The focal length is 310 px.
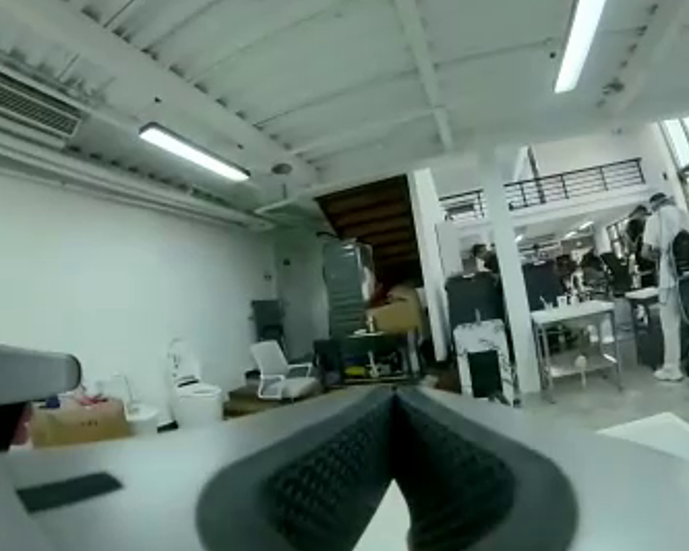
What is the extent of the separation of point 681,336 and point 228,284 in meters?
5.056

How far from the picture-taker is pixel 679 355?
1.727 m

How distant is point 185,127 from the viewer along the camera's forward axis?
96.45 inches

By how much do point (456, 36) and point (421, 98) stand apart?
0.727 metres

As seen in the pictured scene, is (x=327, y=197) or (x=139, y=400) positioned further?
(x=327, y=197)

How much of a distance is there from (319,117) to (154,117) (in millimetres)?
1410

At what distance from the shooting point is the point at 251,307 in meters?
4.571

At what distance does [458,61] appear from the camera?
6.213 ft

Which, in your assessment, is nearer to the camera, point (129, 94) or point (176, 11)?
point (176, 11)

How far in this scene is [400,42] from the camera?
5.681 feet

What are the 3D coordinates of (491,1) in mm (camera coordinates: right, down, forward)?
(833, -1656, 1318)

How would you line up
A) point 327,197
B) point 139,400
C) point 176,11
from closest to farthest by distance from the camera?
point 176,11, point 139,400, point 327,197

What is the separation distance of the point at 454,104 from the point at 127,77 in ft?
8.668

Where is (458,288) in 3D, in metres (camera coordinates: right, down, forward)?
(1.229, 0.165, 3.253)

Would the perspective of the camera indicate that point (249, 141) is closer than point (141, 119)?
No

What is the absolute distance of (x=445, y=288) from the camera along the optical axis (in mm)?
3329

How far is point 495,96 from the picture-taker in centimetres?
231.2

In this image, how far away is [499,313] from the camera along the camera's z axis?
3057mm

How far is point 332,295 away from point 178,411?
2138 millimetres

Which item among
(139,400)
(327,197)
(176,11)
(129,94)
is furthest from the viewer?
(327,197)

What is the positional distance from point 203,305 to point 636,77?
16.884ft

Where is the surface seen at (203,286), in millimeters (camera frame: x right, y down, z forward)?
(-1760, 164, 3867)

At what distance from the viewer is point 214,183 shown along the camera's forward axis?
360.6 cm
